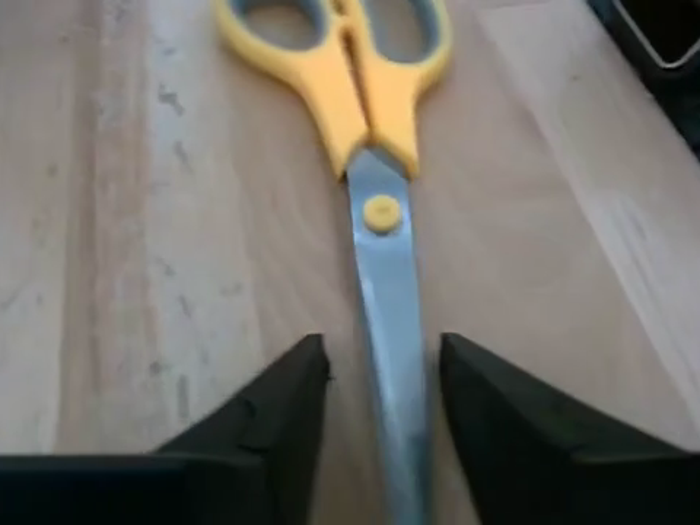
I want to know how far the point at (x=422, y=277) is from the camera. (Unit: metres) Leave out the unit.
0.109
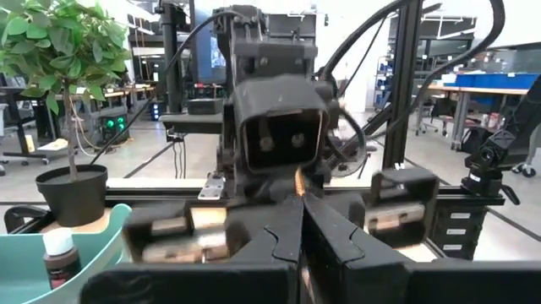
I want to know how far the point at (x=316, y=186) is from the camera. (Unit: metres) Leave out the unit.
0.171
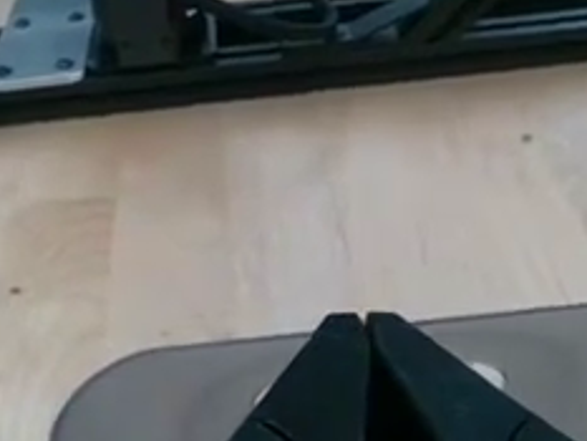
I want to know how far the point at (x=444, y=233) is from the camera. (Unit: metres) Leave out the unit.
0.323
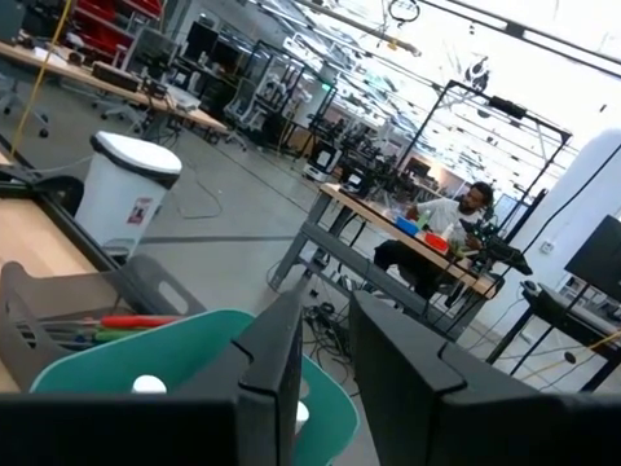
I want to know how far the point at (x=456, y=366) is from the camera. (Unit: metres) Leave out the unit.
0.066
